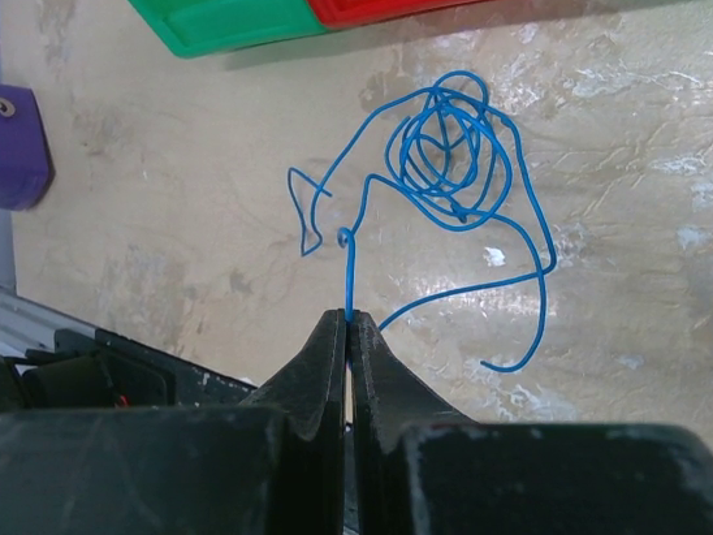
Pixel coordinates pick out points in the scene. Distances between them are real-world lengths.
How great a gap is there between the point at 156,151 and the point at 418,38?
23.5 centimetres

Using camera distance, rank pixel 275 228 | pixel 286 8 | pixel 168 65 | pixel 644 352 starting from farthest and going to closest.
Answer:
pixel 168 65 → pixel 275 228 → pixel 286 8 → pixel 644 352

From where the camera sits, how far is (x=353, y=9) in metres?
0.229

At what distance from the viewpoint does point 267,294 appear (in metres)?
0.334

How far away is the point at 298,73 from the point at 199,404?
0.817ft

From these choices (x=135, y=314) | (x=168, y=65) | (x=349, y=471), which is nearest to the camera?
(x=349, y=471)

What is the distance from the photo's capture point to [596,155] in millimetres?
206

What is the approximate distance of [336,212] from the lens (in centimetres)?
29.2

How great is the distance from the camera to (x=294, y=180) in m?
0.308

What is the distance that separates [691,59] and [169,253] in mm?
347

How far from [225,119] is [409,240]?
0.530 ft

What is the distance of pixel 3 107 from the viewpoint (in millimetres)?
483

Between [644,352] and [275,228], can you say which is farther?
[275,228]

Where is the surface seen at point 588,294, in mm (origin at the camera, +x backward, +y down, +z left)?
(-214, 11, -97)

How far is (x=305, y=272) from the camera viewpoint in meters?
0.312

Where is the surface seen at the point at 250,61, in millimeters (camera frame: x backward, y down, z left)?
(-320, -130, 67)

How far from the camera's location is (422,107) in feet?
0.824

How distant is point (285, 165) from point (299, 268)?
0.207 feet

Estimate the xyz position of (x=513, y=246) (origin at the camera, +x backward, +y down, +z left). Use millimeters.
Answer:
(-232, -9, -71)

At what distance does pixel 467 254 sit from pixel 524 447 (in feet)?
0.717

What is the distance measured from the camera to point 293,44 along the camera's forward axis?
0.975 feet

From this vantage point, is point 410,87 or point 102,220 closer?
point 410,87

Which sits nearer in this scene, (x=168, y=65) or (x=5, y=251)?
(x=168, y=65)
